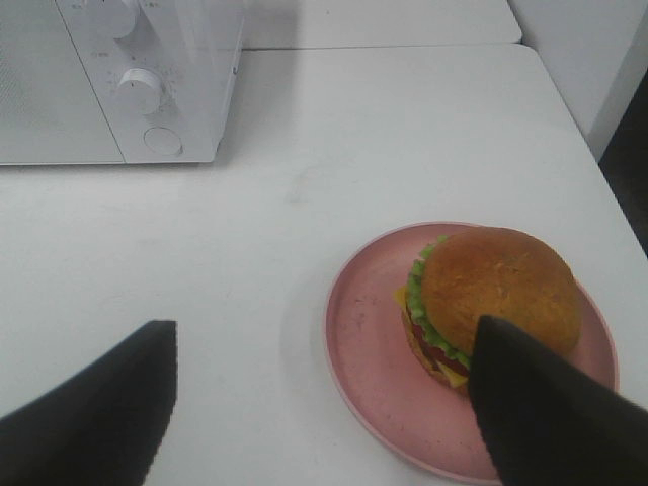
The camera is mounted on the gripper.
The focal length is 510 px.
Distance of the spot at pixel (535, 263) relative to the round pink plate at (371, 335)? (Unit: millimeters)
approximately 141 millimetres
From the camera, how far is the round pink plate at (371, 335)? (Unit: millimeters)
approximately 402 millimetres
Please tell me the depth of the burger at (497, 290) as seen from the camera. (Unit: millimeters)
approximately 312 millimetres
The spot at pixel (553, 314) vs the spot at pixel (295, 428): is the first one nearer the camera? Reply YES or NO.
YES
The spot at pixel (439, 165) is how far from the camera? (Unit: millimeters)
approximately 532 millimetres
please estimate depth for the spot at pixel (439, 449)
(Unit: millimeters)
approximately 348 millimetres
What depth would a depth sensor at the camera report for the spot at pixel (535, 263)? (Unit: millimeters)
approximately 319 millimetres
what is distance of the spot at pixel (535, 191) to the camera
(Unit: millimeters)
approximately 504 millimetres
